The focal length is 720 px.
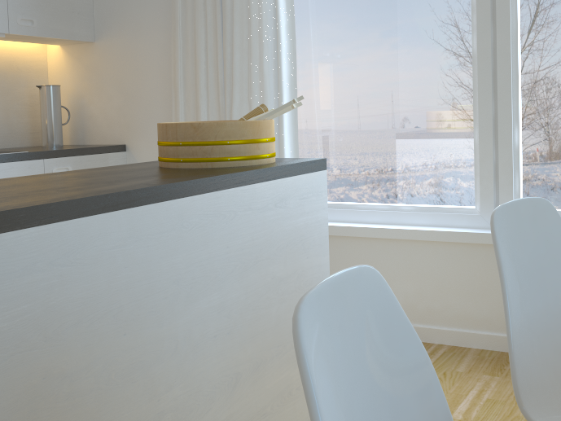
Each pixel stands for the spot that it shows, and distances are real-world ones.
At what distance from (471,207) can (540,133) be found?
468 millimetres

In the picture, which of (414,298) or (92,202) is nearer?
(92,202)

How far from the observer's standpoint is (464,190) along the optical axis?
132 inches

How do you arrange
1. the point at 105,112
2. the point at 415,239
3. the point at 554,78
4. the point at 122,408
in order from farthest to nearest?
1. the point at 105,112
2. the point at 415,239
3. the point at 554,78
4. the point at 122,408

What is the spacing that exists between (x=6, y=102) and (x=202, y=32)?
50.2 inches

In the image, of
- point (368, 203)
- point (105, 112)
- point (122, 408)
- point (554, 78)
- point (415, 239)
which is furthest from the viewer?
point (105, 112)

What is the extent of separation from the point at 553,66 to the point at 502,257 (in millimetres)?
1896

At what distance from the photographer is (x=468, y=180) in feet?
10.9

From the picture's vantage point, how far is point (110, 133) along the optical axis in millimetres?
4261

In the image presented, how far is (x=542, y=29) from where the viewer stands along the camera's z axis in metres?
3.06

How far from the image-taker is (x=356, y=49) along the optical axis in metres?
3.52

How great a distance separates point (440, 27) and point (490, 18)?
9.7 inches

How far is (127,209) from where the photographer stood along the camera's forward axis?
5.26 feet

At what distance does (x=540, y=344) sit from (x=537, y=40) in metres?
1.95

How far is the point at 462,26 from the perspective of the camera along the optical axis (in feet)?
10.6

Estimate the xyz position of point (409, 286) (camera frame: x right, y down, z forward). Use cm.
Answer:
(62, 36, 345)

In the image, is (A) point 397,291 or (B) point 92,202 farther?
(A) point 397,291

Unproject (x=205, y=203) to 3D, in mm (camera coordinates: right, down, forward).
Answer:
(-189, -20, 1850)

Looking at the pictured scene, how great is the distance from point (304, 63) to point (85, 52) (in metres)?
1.42

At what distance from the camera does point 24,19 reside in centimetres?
382

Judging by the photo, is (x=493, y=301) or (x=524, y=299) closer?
(x=524, y=299)

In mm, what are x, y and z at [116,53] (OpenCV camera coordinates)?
(-942, -906, 4163)

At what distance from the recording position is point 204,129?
7.10 feet
